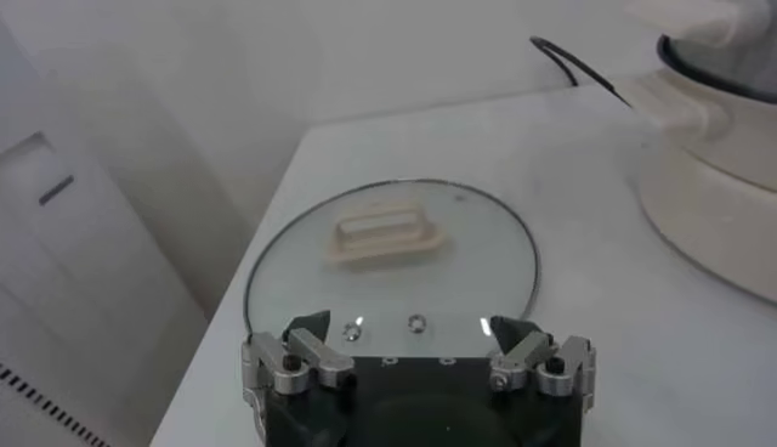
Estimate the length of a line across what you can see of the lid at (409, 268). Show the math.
Physical size ≈ 28.1 cm
Edges: (254, 268), (538, 268)
Apparent size = 538 - 254 = 284 px
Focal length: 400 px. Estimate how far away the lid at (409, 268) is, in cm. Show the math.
Depth = focal length × physical size / apparent size = 400 × 28.1 / 284 = 39.6 cm
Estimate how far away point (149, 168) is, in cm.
74.9
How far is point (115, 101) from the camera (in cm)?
67.0
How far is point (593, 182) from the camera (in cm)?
44.5
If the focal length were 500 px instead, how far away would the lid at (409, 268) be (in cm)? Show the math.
Depth = focal length × physical size / apparent size = 500 × 28.1 / 284 = 49.5 cm
